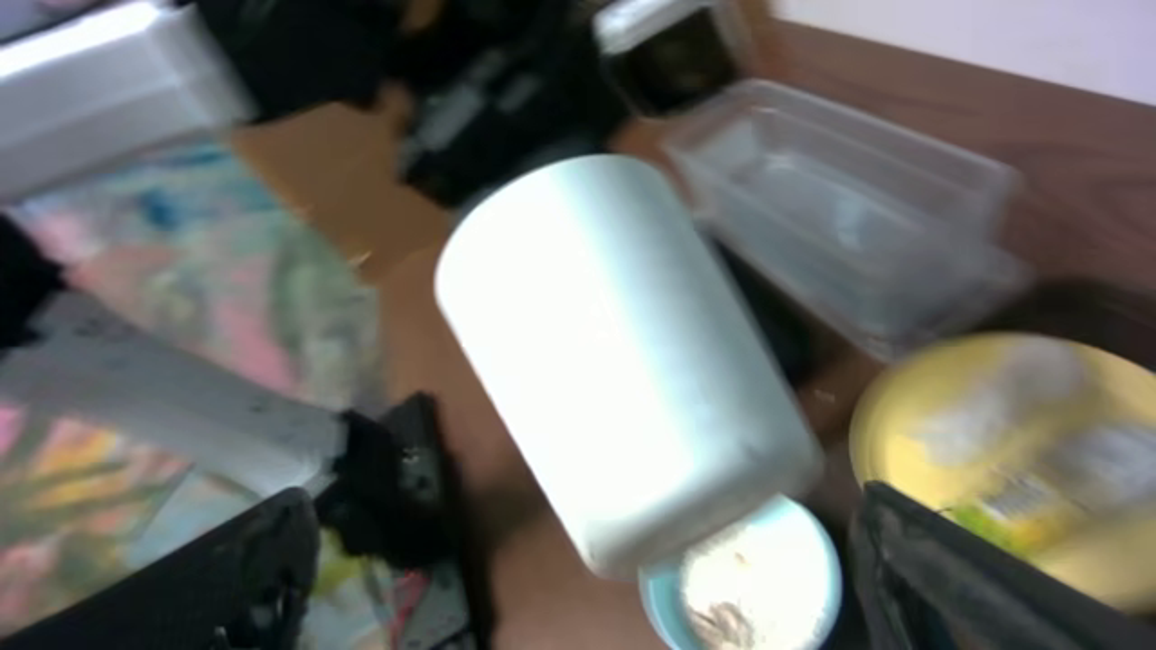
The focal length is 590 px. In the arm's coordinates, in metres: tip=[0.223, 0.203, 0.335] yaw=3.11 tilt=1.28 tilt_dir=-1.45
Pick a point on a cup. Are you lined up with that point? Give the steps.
Cup: at (615, 362)
Spot straight below the gripper: below the picture
Gap right in the picture ~ 0.007 m
Gap up in the picture ~ 0.042 m
Picture right, in the arm's axes = (cos(yaw), sin(yaw)) = (cos(3.11), sin(3.11)) = (-1.000, 0.032)
Picture up, in the arm's axes = (-sin(yaw), cos(yaw)) = (-0.032, -1.000)
Move = gap right * picture right + gap up * picture up = 0.007 * (-1.000, 0.032) + 0.042 * (-0.032, -1.000) = (-0.008, -0.042) m
Goal = tip + move = (0.223, 0.203) + (-0.008, -0.042) = (0.215, 0.161) m
Length of the move = sqrt((-0.008)**2 + (-0.042)**2) = 0.043 m
Lined up (within 0.02 m)? 0.043 >= 0.02, so no
